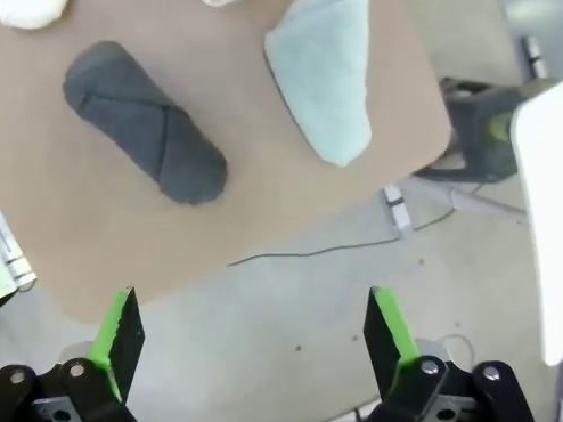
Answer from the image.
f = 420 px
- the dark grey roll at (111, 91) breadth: 3 inches
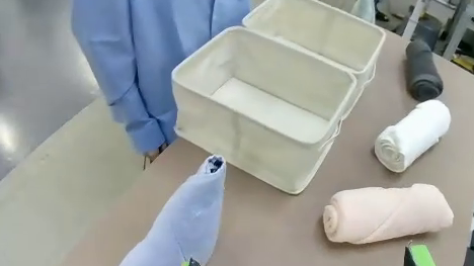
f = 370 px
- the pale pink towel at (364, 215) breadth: 3 inches
